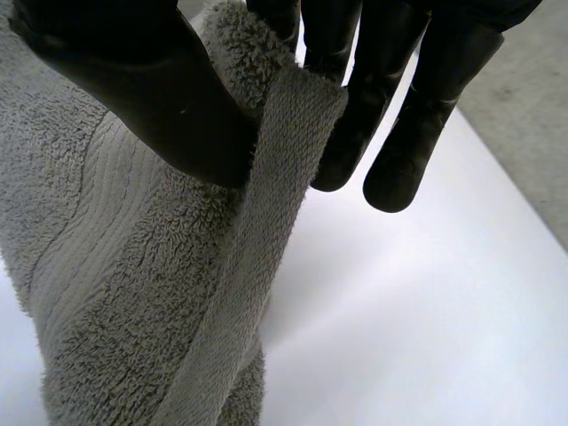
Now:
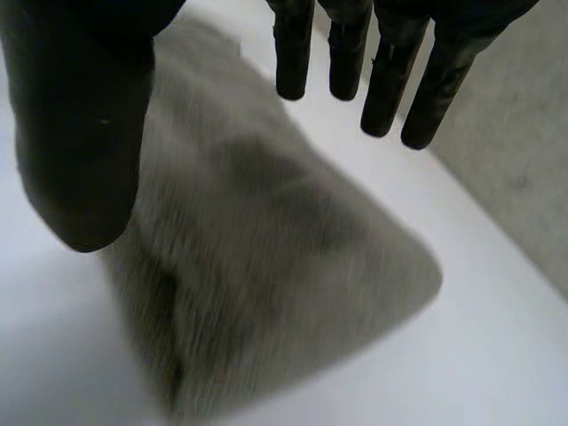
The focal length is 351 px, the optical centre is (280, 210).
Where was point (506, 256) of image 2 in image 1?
[471, 161]
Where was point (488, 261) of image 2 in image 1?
[444, 162]
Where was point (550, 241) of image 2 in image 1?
[524, 150]
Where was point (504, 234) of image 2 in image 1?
[483, 144]
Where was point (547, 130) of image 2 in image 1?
[533, 37]
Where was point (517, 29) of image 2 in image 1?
out of view
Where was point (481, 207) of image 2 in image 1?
[465, 118]
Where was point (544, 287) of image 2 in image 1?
[507, 191]
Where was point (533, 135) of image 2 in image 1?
[520, 43]
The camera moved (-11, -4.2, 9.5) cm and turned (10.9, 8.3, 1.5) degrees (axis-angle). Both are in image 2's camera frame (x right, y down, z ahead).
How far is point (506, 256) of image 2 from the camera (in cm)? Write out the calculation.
Match in image 1: (471, 161)
Lens distortion: small
Without the rotation = (471, 161) rotated by (-10.9, -8.3, -1.5) degrees = (408, 225)
Shift in x = 408 − 506 = -98 px
Pixels from centre = 408 − 280 = 128 px
Depth = (focal length × move right − pixels from centre × move ahead) ÷ shift = (351 × (-11) − 128 × 9.5) ÷ (-98) = (-3861 − 1216) ÷ (-98) = -5077 ÷ (-98) = 51.8 cm
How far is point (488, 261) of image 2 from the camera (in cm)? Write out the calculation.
Match in image 1: (444, 162)
Lens distortion: small
Without the rotation = (444, 162) rotated by (-10.9, -8.3, -1.5) degrees = (384, 227)
Shift in x = 384 − 488 = -104 px
Pixels from centre = 384 − 280 = 104 px
Depth = (focal length × move right − pixels from centre × move ahead) ÷ shift = (351 × (-11) − 104 × 9.5) ÷ (-104) = (-3861 − 988) ÷ (-104) = -4849 ÷ (-104) = 46.6 cm
